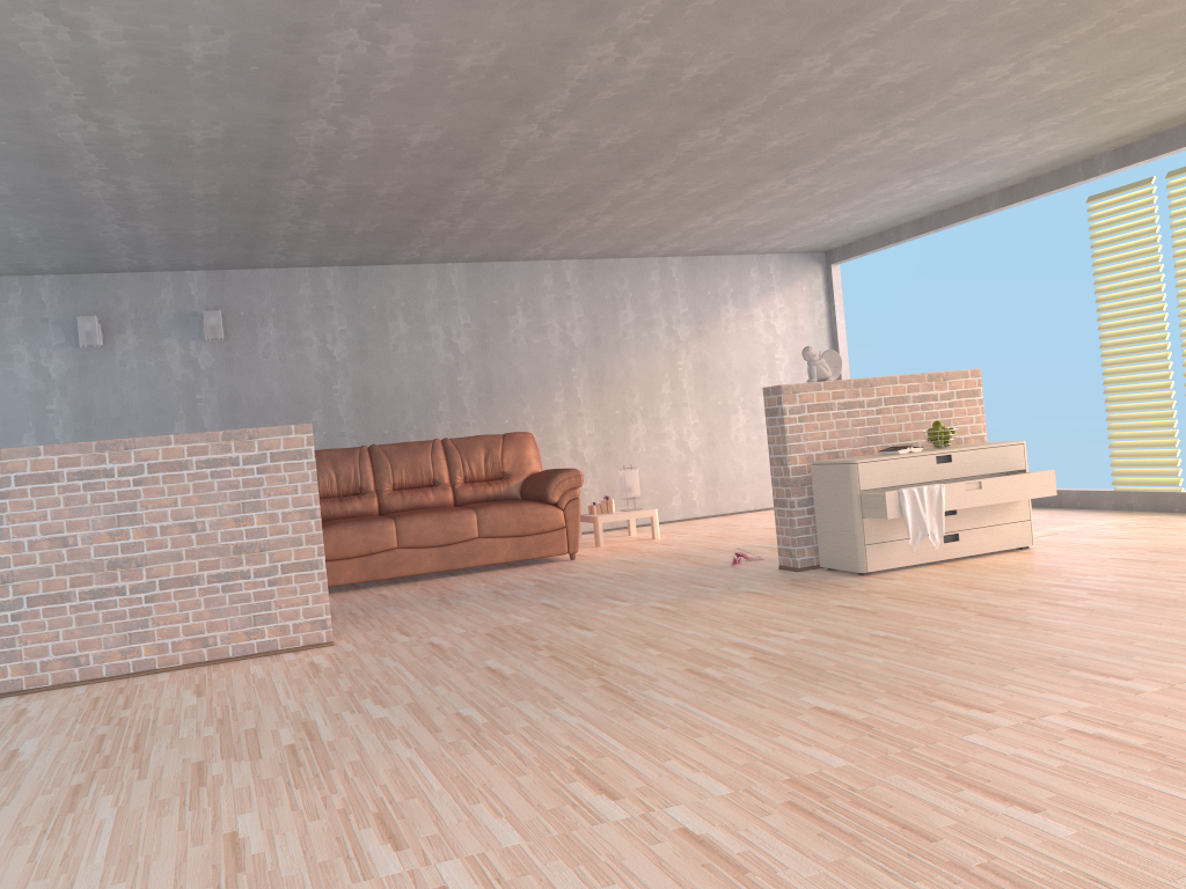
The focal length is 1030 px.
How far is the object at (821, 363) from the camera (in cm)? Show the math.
Edge pixels: (803, 359), (842, 359)
Physical span ≈ 22.2 cm
Apparent span = 842 − 803 = 39 px
Depth = focal length × physical span ÷ apparent span = 1030 × 22.2 ÷ 39 = 586.3 cm
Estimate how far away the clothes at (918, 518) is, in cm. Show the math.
Edge pixels: (915, 486), (915, 551)
Physical span ≈ 33.7 cm
Apparent span = 551 − 486 = 65 px
Depth = focal length × physical span ÷ apparent span = 1030 × 33.7 ÷ 65 = 534.0 cm
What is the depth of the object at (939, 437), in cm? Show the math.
Edge pixels: (925, 433), (956, 432)
Physical span ≈ 17.5 cm
Apparent span = √((956 − 925)² + (433 − 432)²) = 31 px
Depth = focal length × physical span ÷ apparent span = 1030 × 17.5 ÷ 31 = 581.5 cm
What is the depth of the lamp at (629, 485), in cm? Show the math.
Edge pixels: (628, 467), (632, 508)
Physical span ≈ 34.4 cm
Apparent span = √((632 − 628)² + (508 − 467)²) = 41 px
Depth = focal length × physical span ÷ apparent span = 1030 × 34.4 ÷ 41 = 864.2 cm
